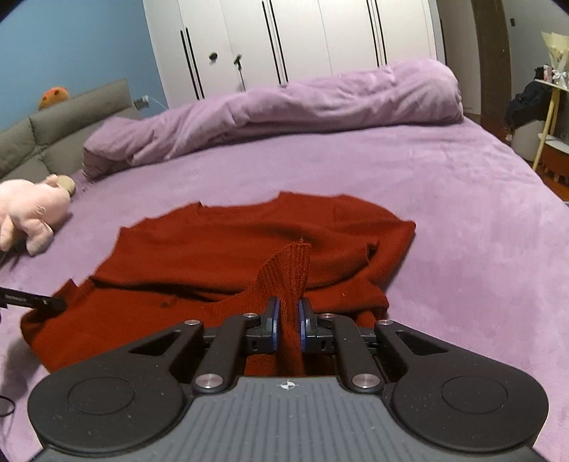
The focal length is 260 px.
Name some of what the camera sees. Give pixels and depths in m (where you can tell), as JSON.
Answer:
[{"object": "pink plush toy", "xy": [28, 209]}, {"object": "grey headboard", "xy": [53, 124]}, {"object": "rumpled purple duvet", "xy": [284, 103], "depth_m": 0.724}]

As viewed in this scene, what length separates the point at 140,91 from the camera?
6.000 ft

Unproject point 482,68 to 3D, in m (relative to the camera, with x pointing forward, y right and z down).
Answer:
(2.143, 2.495, -2.206)

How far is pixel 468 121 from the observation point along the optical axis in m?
0.668

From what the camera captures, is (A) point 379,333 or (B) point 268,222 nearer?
(A) point 379,333

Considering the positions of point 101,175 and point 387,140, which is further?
point 101,175

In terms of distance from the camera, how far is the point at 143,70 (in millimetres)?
1814

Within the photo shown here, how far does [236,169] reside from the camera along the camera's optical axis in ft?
2.017

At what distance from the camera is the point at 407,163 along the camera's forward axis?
451 millimetres

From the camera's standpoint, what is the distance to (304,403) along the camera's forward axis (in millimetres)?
49

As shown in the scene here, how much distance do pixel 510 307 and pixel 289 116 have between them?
75.0 cm

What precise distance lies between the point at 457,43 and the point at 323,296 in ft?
12.914

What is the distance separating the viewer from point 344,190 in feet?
1.358

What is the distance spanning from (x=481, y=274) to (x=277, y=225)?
247 millimetres

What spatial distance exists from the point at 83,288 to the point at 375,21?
2.209 m

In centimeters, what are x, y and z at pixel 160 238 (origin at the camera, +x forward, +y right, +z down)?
(38.0, -19.8, -0.3)

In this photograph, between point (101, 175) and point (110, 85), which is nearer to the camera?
point (101, 175)

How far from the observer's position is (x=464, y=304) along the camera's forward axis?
7.74 inches
